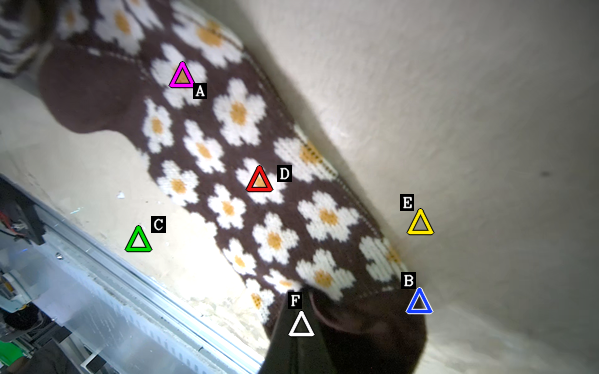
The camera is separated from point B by 8.0 cm.
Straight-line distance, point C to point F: 15.3 cm.
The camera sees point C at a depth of 16.2 cm.
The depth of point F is 7.3 cm.
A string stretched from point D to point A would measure 4.3 cm.
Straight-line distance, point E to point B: 3.1 cm.
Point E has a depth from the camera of 7.1 cm.
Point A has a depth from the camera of 7.5 cm.
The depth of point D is 8.2 cm.
